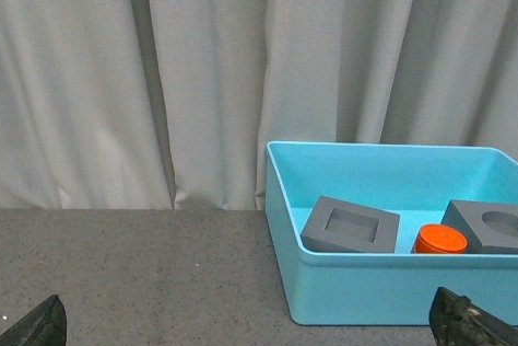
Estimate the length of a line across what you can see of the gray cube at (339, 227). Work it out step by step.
Actual size ≈ 8.8 cm
Opposite edges: (307, 220), (394, 241)
Apparent size = √((394 - 307)² + (241 - 220)²) = 89 px
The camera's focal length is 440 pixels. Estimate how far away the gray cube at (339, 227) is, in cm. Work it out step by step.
Distance from the camera = focal length × actual size / apparent size = 440 × 8.8 / 89 = 43.5 cm
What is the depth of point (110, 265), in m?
0.526
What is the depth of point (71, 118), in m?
0.556
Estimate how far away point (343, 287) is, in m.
0.410
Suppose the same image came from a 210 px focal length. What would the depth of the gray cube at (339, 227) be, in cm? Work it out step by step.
Distance from the camera = focal length × actual size / apparent size = 210 × 8.8 / 89 = 20.8 cm
